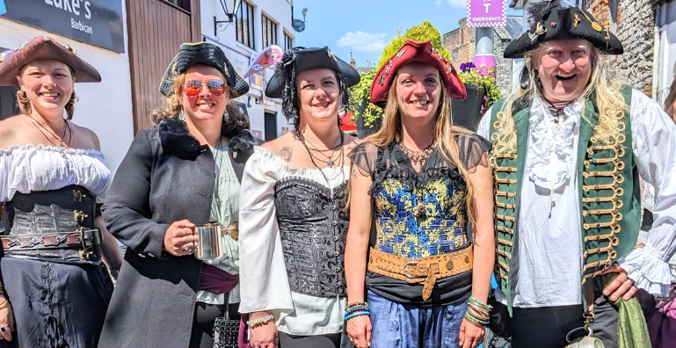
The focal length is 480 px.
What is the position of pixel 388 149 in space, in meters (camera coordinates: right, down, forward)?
(0.20, -0.10, 1.94)

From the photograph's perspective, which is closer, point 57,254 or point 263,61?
point 57,254

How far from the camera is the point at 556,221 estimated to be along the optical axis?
184 centimetres

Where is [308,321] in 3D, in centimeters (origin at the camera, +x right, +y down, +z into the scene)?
(-11, 58, 193)

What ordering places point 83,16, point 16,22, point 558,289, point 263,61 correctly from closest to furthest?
1. point 558,289
2. point 16,22
3. point 83,16
4. point 263,61

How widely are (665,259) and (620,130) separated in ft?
1.64

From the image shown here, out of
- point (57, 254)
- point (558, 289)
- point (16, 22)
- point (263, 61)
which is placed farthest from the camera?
point (263, 61)

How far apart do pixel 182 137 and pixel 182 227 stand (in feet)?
1.28

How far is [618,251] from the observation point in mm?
1796

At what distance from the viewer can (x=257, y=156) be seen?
2019mm

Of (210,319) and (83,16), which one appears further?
(83,16)

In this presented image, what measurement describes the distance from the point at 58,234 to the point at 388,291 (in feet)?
4.81

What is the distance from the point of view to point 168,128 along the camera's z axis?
2.10 metres

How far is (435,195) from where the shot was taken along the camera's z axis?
185cm

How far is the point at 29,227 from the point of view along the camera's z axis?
2.16m

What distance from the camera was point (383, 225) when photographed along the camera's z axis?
190 cm

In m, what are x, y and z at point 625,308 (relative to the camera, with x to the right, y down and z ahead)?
(1.07, 0.50, 1.76)

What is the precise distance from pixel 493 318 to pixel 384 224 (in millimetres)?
618

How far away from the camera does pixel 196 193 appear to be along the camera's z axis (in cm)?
210

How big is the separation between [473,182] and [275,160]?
802mm

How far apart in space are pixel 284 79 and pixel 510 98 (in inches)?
38.8

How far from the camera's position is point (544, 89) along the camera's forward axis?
1.96m

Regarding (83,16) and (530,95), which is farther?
(83,16)
